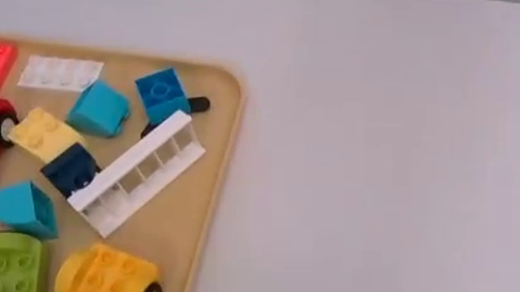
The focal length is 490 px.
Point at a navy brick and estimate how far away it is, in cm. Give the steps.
Location: (72, 169)
Opposite edges: (54, 184), (91, 156)
Apparent size = √((91 - 54)² + (184 - 156)²) = 46 px
Physical size ≈ 3.1 cm
Distance = focal length × physical size / apparent size = 490 × 3.1 / 46 = 33.0 cm
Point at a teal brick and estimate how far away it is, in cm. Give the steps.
Location: (99, 110)
Opposite edges: (86, 134), (115, 90)
Apparent size = √((115 - 86)² + (134 - 90)²) = 53 px
Physical size ≈ 4.1 cm
Distance = focal length × physical size / apparent size = 490 × 4.1 / 53 = 37.9 cm
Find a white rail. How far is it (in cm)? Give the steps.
Location: (137, 174)
Opposite edges: (86, 218), (194, 130)
Apparent size = √((194 - 86)² + (218 - 130)²) = 139 px
Physical size ≈ 9.6 cm
Distance = focal length × physical size / apparent size = 490 × 9.6 / 139 = 33.8 cm
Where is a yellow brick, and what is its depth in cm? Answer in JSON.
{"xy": [44, 134], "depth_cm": 36.1}
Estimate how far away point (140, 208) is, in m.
0.354
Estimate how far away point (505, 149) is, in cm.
37.4
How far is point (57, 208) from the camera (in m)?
0.355
